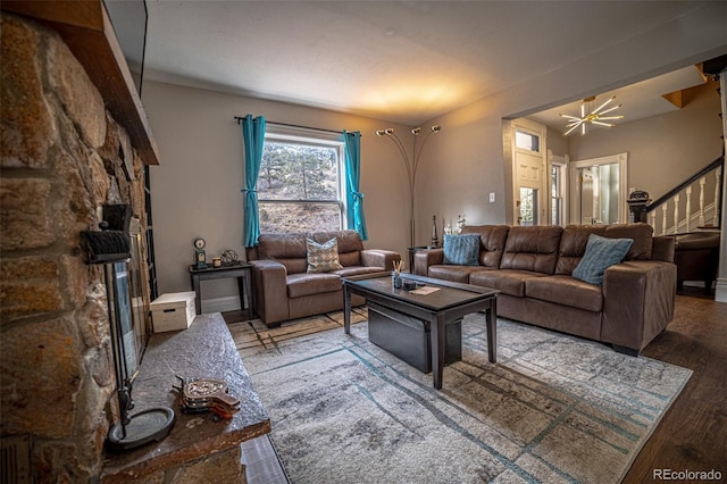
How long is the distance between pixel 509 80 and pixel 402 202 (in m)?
2.22

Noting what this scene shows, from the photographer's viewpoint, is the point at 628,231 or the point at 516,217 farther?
the point at 516,217

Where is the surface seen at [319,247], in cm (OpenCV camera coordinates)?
(-53, 6, 367)

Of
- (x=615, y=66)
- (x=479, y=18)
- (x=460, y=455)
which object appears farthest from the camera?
(x=615, y=66)

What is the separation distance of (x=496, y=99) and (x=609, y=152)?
3634 mm

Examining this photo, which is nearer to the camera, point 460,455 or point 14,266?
point 14,266

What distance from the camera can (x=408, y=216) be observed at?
5.16 meters

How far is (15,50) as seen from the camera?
61 cm

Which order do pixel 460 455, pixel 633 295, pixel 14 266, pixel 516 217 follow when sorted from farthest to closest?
1. pixel 516 217
2. pixel 633 295
3. pixel 460 455
4. pixel 14 266

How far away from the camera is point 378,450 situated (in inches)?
52.3

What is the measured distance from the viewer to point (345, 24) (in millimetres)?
2463

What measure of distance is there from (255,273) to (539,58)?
369 centimetres

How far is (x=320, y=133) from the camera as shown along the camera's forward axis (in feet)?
13.6

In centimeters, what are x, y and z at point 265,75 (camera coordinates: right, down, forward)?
(-104, -176, 321)

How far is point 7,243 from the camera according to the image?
625mm

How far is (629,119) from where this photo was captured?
18.3ft

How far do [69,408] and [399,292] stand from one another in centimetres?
173

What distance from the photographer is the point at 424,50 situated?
2877mm

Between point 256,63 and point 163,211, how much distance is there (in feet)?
6.03

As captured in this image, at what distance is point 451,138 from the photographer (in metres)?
4.60

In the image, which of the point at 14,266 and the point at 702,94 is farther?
the point at 702,94

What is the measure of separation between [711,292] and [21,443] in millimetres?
5696

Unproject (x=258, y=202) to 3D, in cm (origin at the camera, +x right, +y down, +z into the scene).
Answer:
(-132, -49, 382)
